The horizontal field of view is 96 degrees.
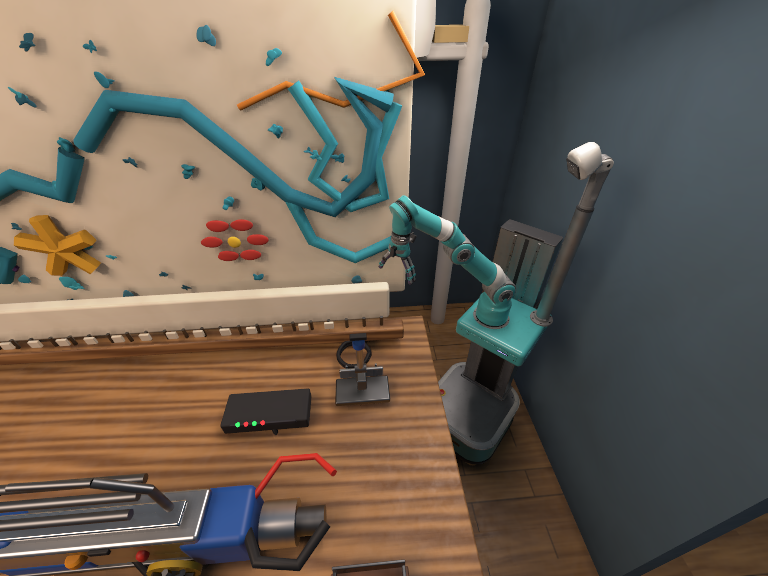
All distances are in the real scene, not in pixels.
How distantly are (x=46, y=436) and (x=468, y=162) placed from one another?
2.39 meters

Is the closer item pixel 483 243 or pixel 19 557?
pixel 19 557

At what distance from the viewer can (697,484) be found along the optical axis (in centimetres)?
105.3

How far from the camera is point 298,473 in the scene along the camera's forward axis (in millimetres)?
1211

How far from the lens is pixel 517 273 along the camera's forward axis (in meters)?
1.48

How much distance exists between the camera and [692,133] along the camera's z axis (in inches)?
39.55

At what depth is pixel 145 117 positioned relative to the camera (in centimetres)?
110.3

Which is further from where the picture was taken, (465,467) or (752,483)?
(465,467)

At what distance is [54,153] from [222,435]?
112.1 centimetres

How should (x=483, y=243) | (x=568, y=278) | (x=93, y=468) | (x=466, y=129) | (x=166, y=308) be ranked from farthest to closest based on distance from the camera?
(x=483, y=243) → (x=466, y=129) → (x=568, y=278) → (x=166, y=308) → (x=93, y=468)

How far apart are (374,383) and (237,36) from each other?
4.120ft

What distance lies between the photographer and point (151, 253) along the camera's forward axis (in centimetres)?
141.9

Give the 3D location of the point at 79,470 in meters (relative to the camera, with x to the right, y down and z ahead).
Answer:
(-1.069, 0.641, 1.224)

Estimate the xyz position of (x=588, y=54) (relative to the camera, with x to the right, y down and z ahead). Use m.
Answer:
(0.835, -0.954, 1.424)

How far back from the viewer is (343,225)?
55.42 inches

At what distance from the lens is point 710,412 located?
1.00 metres

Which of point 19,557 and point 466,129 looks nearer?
point 19,557

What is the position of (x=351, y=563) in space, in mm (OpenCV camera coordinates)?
(-95, 805, 1018)

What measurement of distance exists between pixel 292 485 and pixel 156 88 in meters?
1.33

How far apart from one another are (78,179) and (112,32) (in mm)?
507

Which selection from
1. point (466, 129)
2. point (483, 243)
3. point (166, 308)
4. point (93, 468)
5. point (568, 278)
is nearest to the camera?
point (93, 468)

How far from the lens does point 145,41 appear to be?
3.221 ft

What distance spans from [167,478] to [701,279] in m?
1.80
